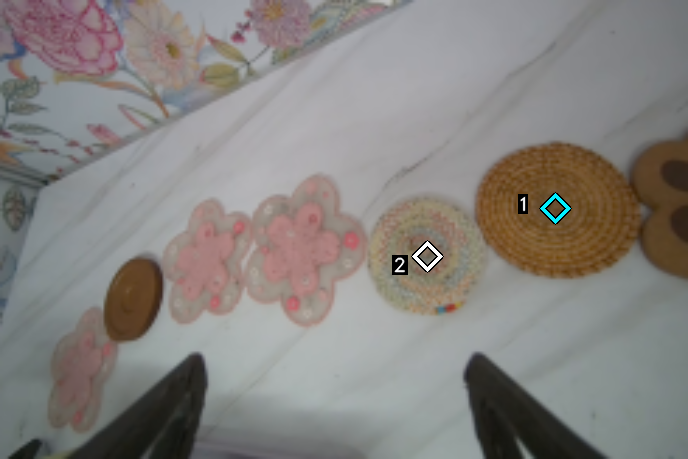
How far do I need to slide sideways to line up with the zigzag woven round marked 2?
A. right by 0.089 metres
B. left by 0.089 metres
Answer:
A
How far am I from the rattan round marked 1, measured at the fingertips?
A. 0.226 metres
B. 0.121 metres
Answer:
A
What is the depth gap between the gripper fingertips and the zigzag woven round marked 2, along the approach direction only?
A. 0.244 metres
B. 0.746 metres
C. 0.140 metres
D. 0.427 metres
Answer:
C
